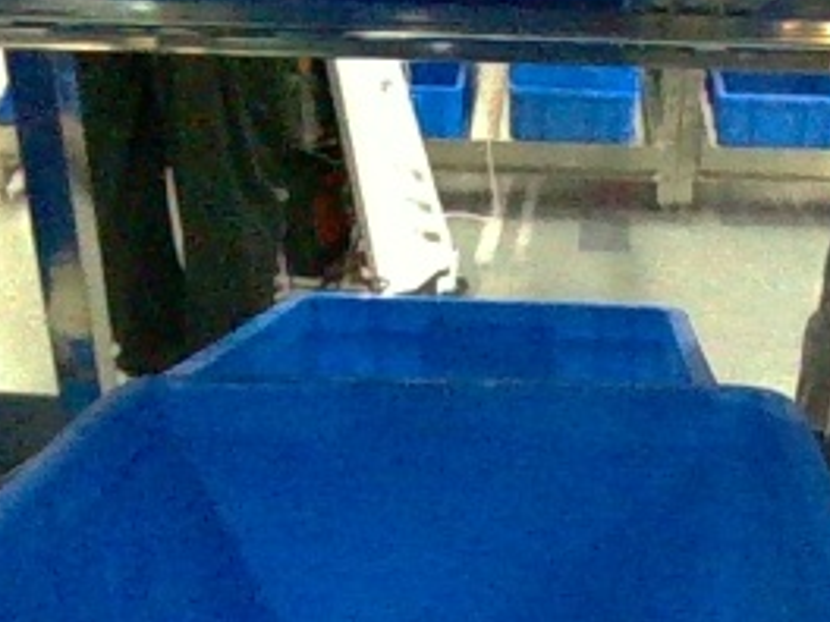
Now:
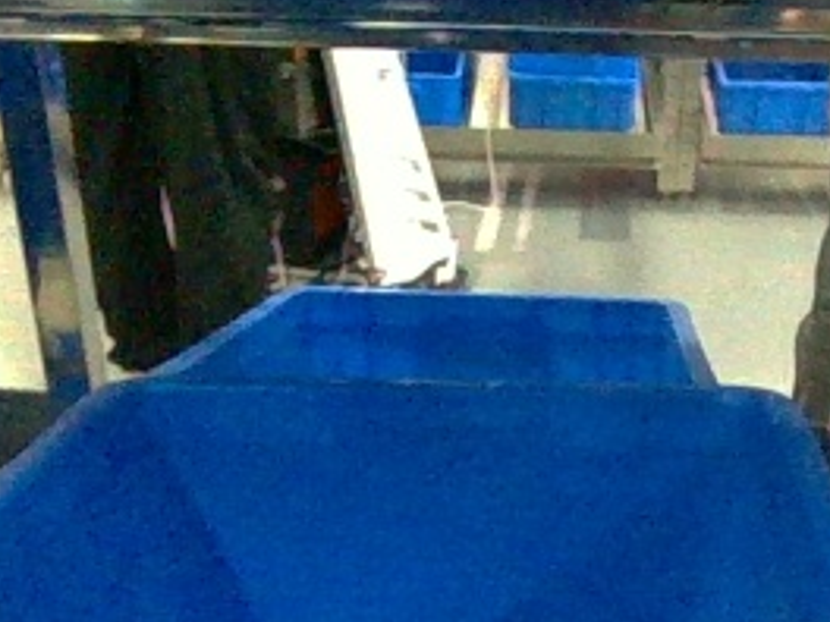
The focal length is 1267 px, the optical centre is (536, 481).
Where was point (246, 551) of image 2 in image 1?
[259, 547]
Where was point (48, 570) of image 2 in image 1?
[70, 561]
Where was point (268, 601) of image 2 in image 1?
[280, 596]
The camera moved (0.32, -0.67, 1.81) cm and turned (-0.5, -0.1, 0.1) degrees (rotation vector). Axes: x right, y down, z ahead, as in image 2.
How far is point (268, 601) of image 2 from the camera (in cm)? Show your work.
Same point in image 1: (280, 596)
Lens distortion: small
With the camera's turn undone = (280, 596) rotated by (0.5, 0.1, -0.1) degrees = (283, 585)
Disparity in y = 585 - 601 = -16 px
Pixels from centre = 585 - 481 = 104 px
Depth = (focal length · move down - pixels from centre · move ahead) / disparity = (1267 · (-0.67) - 104 · 1.81) / (-16) = (-848.89 - 188.24) / (-16) = -1037.13 / (-16) = 64.8 cm
